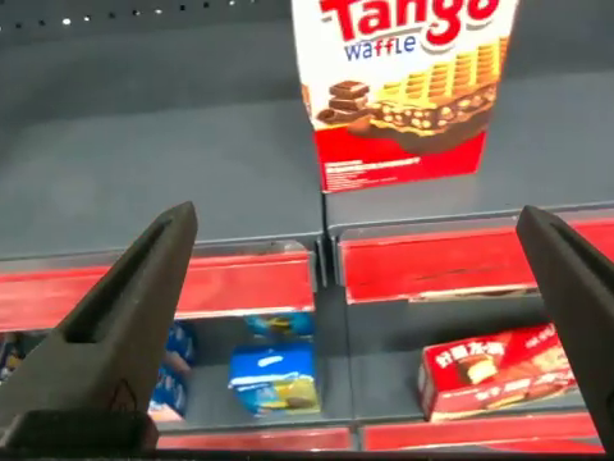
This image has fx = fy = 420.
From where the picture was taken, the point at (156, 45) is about 16 in away.
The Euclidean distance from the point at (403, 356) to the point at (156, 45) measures 20 in.
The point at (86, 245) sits 10 in from the camera.
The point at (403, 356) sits 24 in from the camera.
